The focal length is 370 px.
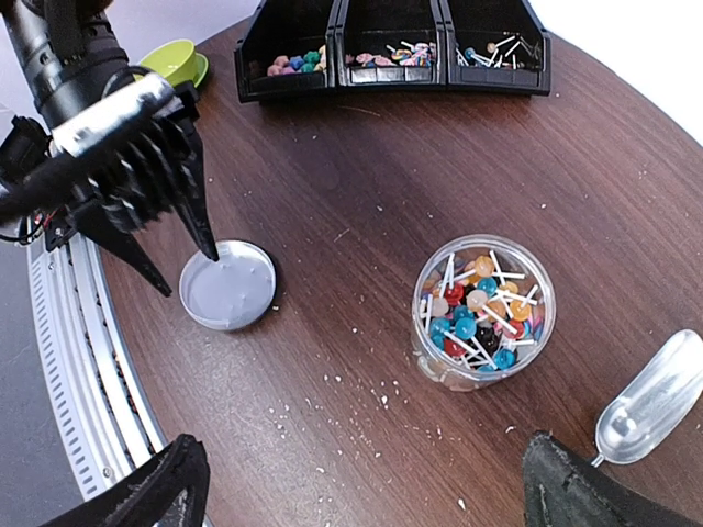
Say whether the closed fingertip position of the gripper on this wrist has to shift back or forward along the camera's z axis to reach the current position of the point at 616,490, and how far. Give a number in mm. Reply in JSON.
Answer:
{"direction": "back", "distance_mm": 37}

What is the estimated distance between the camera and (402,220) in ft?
1.110

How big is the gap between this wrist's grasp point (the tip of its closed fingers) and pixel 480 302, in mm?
159

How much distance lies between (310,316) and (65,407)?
0.975 feet

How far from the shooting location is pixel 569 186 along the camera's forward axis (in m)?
0.332

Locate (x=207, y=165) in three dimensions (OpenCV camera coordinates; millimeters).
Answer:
(-175, -111, 401)

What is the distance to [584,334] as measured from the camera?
27.2cm

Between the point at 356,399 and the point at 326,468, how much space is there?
61 mm

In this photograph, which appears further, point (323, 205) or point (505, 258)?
point (323, 205)

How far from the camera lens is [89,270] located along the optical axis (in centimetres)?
36.5

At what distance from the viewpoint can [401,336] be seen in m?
0.294

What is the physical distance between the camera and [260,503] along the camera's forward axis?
9.77 inches

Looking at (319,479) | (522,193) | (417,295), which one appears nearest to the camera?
(417,295)

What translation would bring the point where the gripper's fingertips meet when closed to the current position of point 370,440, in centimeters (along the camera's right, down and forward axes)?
(0.9, 8.3, 17.0)

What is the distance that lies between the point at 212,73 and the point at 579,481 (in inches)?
23.80

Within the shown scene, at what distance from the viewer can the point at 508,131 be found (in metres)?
0.370

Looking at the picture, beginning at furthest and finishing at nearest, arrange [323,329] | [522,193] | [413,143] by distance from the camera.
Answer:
[413,143] → [522,193] → [323,329]

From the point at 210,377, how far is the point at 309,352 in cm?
9.3

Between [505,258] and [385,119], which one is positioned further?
[385,119]

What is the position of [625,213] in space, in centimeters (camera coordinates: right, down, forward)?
(27.5, -4.8, 31.2)

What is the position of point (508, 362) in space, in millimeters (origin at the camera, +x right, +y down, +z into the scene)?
(98, 67, 224)

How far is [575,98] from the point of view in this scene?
38.4 centimetres

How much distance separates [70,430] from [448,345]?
384mm

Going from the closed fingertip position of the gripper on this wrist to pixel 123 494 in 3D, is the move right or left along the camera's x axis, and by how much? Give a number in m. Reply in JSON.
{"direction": "left", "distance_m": 0.051}

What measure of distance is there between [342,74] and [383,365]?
0.996 feet

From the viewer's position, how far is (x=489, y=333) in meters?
0.226

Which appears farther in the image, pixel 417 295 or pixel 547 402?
pixel 547 402
